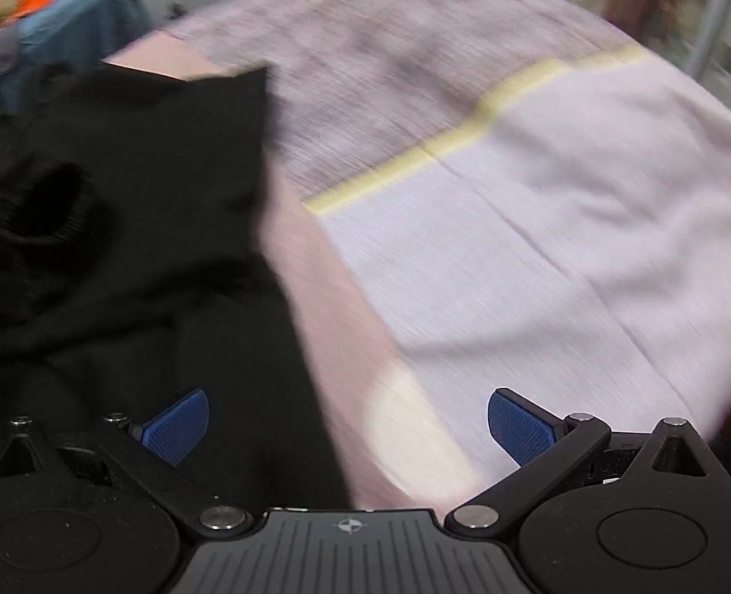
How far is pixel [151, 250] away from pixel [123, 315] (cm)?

My estimate is 4.2cm.

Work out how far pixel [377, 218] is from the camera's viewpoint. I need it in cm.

The depth is 26.5cm.

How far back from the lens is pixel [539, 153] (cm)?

Roughly 27.3cm.

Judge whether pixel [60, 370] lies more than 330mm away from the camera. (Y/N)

N

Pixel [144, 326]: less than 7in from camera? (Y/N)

N

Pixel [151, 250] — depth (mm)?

Depth: 230mm.

